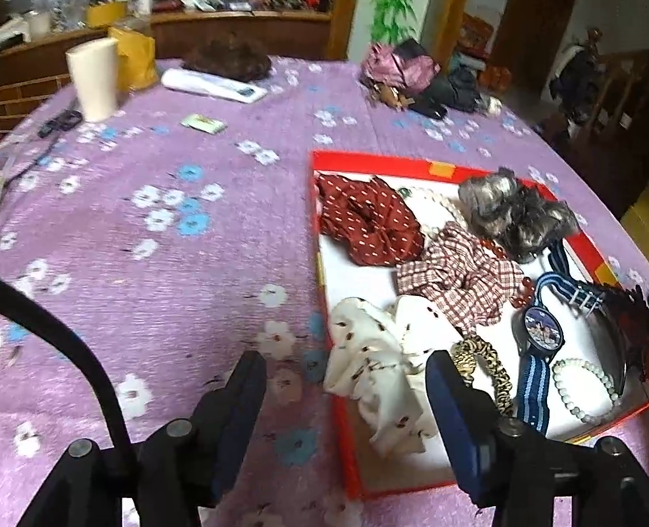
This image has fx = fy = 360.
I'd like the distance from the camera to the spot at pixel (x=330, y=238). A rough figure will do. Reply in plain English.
The estimated depth of the spot at pixel (x=330, y=238) from the camera is 10 inches.
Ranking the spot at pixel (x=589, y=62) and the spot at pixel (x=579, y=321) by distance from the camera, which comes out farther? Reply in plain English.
Between the spot at pixel (x=589, y=62) and the spot at pixel (x=579, y=321), the greater distance from the camera belongs to the spot at pixel (x=589, y=62).
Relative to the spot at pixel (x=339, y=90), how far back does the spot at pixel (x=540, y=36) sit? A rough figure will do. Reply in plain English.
Measured from the camera, the spot at pixel (x=540, y=36) sits behind the spot at pixel (x=339, y=90) by 105 inches.
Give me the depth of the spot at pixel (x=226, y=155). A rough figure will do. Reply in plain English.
The distance between the lens and the spot at pixel (x=226, y=155) is 13 inches.
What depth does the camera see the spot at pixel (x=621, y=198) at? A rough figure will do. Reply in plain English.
In camera coordinates, the spot at pixel (x=621, y=198) has a depth of 65 inches.
